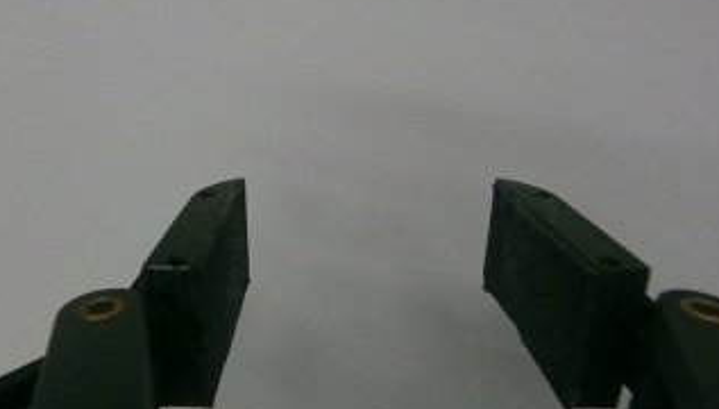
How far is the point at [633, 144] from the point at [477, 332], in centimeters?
7.8 centimeters

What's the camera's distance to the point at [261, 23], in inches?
7.2 inches

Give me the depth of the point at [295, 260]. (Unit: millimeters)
130 millimeters

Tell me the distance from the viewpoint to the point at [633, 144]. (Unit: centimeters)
15.1 centimeters

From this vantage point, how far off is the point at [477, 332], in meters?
0.120 meters

